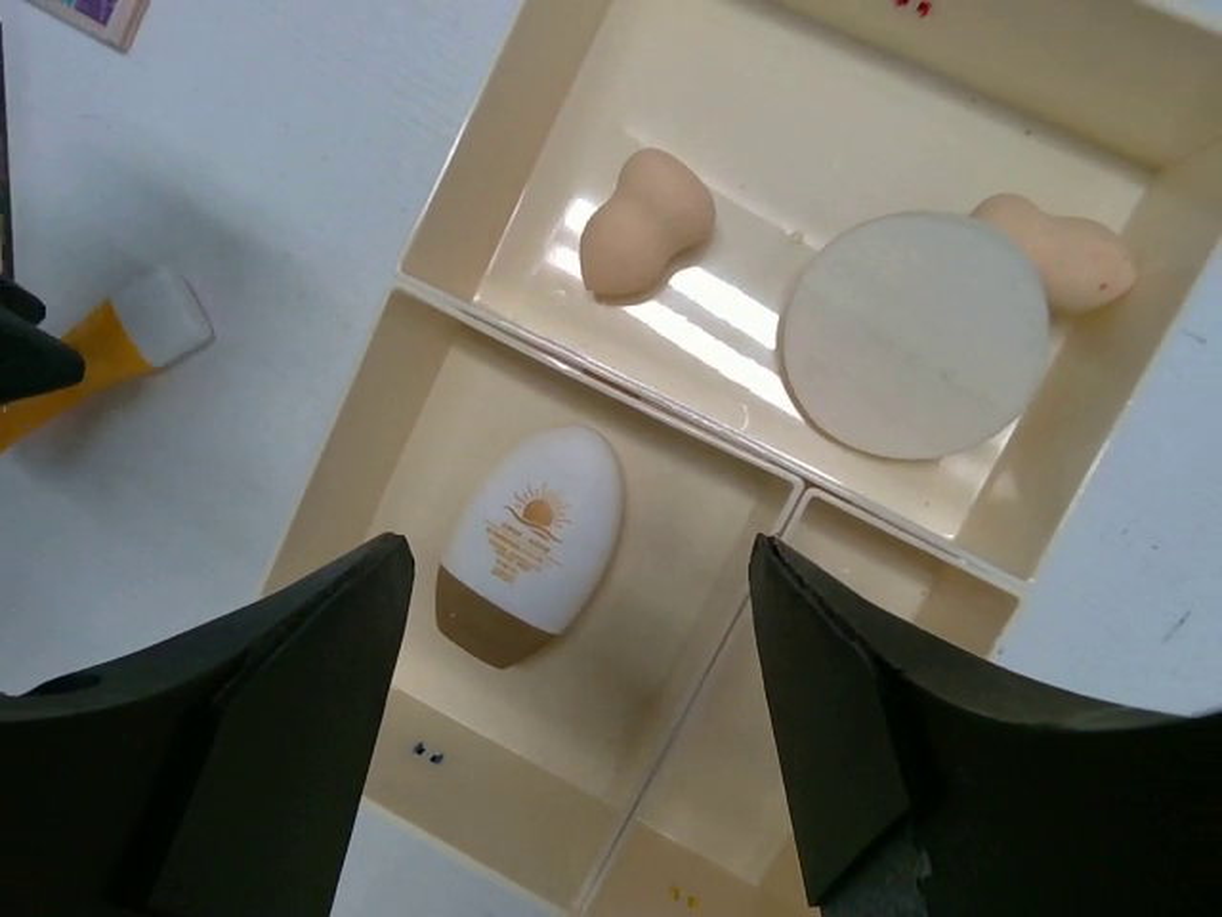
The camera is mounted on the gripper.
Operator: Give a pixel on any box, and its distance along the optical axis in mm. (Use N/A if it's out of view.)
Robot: (631, 341), 301 mm
